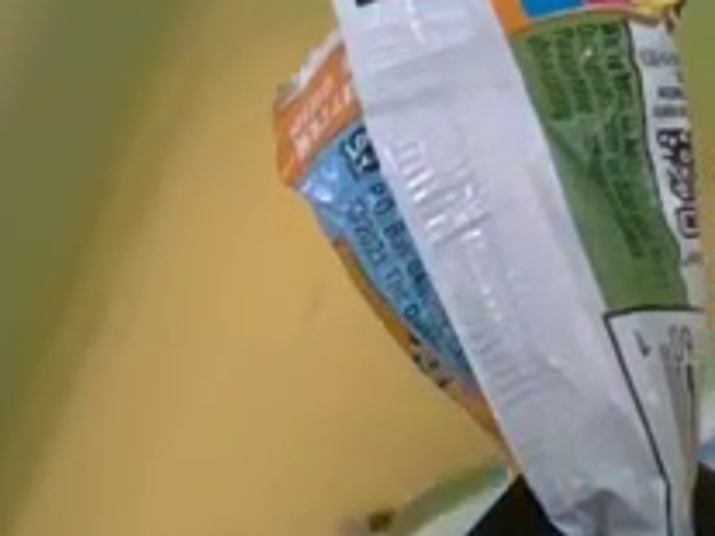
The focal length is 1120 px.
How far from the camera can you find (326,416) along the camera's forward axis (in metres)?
0.19

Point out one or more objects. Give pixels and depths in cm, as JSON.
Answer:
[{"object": "bar", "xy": [512, 205], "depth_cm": 8.1}]

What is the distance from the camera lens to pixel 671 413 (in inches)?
3.09

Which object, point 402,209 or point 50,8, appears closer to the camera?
point 402,209

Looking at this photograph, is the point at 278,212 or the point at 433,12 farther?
the point at 278,212

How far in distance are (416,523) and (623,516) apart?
0.09 meters

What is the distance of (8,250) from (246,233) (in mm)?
43

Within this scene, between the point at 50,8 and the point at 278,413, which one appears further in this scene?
the point at 278,413

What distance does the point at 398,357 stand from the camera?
0.641 ft

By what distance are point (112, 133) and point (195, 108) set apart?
19 millimetres

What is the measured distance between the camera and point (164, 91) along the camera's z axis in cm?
20.4

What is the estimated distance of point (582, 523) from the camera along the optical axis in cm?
8.3

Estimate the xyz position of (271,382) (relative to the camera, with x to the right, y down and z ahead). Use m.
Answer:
(-0.014, 0.020, 0.197)

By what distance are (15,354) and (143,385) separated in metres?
0.02

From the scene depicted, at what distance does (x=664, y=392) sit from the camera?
7.9 cm

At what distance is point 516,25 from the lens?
8.5 cm

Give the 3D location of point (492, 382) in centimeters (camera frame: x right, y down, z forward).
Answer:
(1.0, 0.8, 8.0)

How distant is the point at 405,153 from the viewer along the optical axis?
0.276 ft
